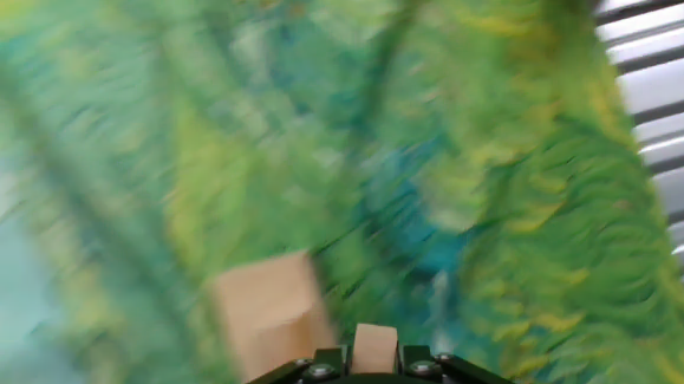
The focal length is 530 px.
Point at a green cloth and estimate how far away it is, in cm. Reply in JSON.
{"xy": [390, 134], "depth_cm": 39.7}
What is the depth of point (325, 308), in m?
0.390
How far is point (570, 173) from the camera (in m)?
0.401
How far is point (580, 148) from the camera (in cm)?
40.1
